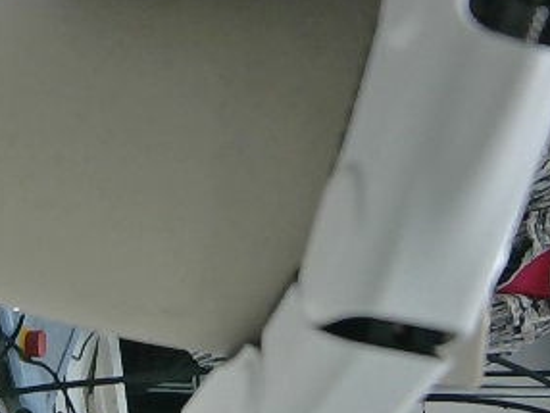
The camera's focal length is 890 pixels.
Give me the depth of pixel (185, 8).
11.4 cm
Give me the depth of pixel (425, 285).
9.0 cm
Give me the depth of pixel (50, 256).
12.1 cm
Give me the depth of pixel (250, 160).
10.7 cm
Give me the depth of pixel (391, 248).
8.8 cm
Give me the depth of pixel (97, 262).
11.7 cm
